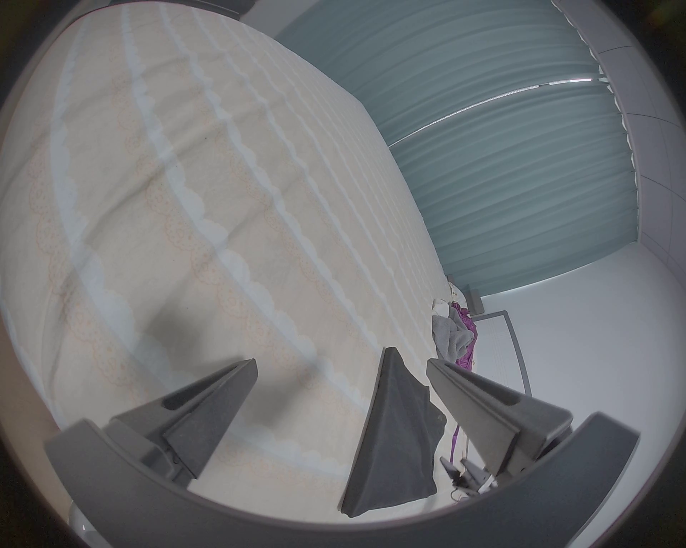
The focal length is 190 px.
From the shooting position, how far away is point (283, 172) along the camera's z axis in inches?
7.22

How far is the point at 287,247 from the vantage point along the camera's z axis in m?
0.163

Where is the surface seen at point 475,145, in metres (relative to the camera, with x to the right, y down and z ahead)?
(1.006, -0.978, 1.030)

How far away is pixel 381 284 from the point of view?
0.992 feet

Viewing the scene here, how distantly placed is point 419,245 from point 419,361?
47.7 cm

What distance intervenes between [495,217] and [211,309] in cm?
184.8

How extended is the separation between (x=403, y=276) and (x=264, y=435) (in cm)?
38.7

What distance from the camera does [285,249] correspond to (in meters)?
0.161

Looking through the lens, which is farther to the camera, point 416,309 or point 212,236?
point 416,309

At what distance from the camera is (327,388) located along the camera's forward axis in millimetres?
154

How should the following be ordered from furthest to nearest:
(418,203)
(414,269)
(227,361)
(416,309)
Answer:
1. (418,203)
2. (414,269)
3. (416,309)
4. (227,361)

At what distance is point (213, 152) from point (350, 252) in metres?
0.192

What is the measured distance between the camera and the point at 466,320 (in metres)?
0.619

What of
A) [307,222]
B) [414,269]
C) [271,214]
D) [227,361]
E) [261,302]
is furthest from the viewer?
[414,269]

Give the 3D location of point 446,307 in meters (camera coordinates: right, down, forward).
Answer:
(0.378, 0.121, 0.615)

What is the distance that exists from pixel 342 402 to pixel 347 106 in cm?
88.5

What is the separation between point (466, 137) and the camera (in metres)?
1.028

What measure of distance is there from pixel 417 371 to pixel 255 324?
0.349 metres

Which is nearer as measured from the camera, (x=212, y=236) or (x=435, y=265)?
(x=212, y=236)

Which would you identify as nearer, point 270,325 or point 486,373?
point 270,325

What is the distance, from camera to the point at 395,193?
64.0 cm

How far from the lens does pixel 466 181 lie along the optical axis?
1.209 m

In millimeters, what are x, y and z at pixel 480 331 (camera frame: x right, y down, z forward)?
(1168, 487, 1311)
